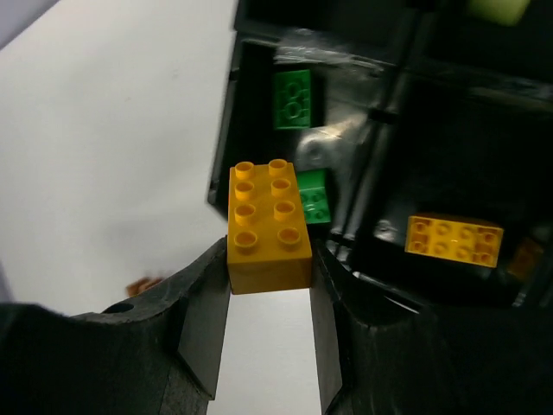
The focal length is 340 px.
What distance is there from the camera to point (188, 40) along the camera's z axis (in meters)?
0.341

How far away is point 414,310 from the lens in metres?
0.266

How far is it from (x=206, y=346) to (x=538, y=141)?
0.259 m

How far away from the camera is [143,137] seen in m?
0.403

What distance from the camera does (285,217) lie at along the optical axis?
13.9 cm

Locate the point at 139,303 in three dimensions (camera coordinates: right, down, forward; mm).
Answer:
(-34, 23, 80)

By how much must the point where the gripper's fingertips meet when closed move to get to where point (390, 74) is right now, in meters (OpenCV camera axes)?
(0.067, -0.094, 0.046)

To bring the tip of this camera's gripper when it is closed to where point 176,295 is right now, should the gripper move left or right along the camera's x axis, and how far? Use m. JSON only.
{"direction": "left", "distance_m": 0.022}

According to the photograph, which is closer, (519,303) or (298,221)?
(298,221)

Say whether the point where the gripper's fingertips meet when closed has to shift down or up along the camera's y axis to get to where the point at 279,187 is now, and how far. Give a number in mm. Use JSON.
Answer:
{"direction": "up", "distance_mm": 27}

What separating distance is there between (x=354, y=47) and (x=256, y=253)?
139 mm

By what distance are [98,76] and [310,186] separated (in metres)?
0.306

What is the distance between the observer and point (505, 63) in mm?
233

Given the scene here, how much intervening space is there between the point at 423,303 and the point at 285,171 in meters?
0.175

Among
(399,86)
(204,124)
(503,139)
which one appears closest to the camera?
(399,86)

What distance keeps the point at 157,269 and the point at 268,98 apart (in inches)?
11.07

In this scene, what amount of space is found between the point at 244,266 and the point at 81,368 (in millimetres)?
83

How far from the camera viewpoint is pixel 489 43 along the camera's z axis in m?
0.234

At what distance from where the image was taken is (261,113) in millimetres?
295

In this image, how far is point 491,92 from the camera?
0.176 m

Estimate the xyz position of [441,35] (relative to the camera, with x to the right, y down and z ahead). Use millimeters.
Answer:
(90, -97, 192)

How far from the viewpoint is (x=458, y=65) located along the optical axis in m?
0.180

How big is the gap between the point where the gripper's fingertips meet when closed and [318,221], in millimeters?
160

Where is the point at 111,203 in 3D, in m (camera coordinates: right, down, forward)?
(-0.233, -0.003, 0.460)

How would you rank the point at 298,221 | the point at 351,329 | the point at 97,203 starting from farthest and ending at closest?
the point at 97,203 > the point at 298,221 > the point at 351,329

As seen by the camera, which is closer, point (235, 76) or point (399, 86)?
point (399, 86)

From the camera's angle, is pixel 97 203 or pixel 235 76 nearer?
pixel 235 76
